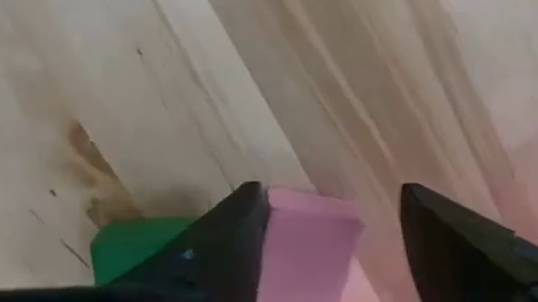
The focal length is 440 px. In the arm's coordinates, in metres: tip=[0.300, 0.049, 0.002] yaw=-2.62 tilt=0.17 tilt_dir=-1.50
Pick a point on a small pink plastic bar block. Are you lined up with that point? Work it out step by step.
Small pink plastic bar block: at (301, 273)
Spot straight below the gripper: (338, 185)
Gap right in the image ≈ -0.011 m
Gap up in the image ≈ -0.020 m
Image right, in the arm's axes = (cos(yaw), sin(yaw)) = (cos(-2.62), sin(-2.62)) = (-0.867, -0.498)
Image up, in the arm's axes = (-sin(yaw), cos(yaw)) = (0.498, -0.867)
Move = gap right * image right + gap up * image up = -0.011 * (-0.867, -0.498) + (-0.020) * (0.498, -0.867) = (0.000, 0.023) m
Target = tip + move = (0.300, 0.049) + (0.000, 0.023) = (0.300, 0.072) m
Distance to move = sqrt(0.000^2 + 0.023^2) = 0.023 m
Lined up (within 0.02 m)? 0.023 >= 0.02, so no
